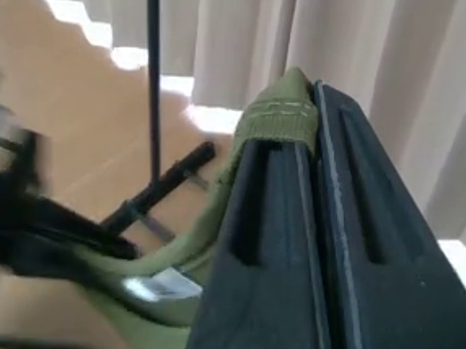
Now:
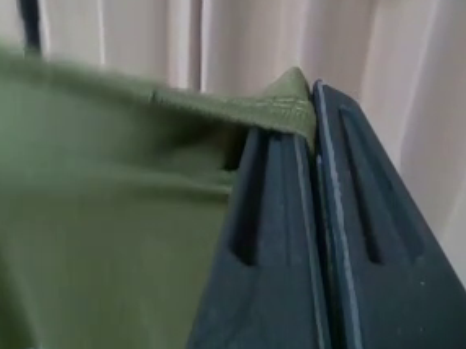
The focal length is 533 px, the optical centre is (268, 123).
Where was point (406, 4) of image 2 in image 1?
out of view
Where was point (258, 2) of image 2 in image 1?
out of view
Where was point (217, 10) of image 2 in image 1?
out of view
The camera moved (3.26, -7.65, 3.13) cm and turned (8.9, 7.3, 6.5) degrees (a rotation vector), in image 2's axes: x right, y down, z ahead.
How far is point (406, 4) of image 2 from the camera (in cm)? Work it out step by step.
In image 1: out of view, so can't triangulate
Depth ≈ 65.0 cm
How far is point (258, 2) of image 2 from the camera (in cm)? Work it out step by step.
In image 1: out of view, so can't triangulate
Depth ≈ 72.2 cm
